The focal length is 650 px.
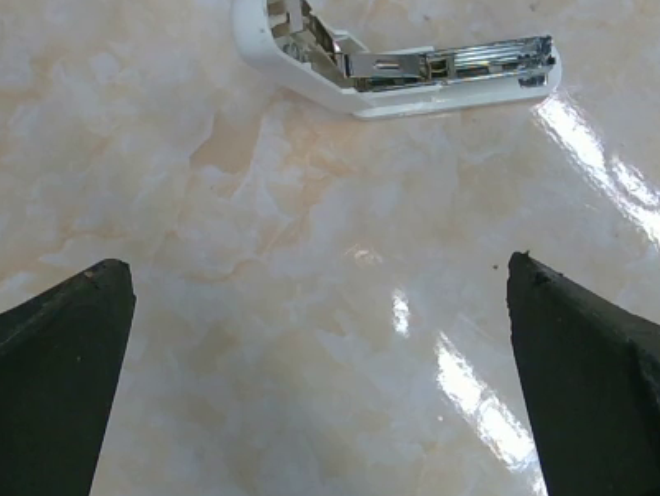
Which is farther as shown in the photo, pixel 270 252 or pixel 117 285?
pixel 270 252

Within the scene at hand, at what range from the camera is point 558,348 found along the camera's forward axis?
118 mm

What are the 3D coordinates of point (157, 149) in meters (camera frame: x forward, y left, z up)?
(0.323, 0.088, 0.051)

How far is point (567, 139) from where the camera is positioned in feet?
1.032

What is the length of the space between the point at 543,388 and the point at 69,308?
0.089 metres

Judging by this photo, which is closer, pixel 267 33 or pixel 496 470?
pixel 267 33

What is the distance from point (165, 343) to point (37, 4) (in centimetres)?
19.4

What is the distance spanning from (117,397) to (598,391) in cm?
26.5

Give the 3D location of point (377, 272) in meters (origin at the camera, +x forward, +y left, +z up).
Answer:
(0.315, -0.023, -0.011)

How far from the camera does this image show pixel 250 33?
8.32 inches

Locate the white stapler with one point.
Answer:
(394, 68)

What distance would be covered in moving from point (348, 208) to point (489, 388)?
10.8 centimetres

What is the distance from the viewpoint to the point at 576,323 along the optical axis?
0.108 m

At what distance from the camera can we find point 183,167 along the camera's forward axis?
32.2 cm

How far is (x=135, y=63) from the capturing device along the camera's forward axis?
1.071 ft

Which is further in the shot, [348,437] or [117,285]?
[348,437]

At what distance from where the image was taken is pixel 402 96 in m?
0.298

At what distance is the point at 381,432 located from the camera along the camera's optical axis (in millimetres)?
311
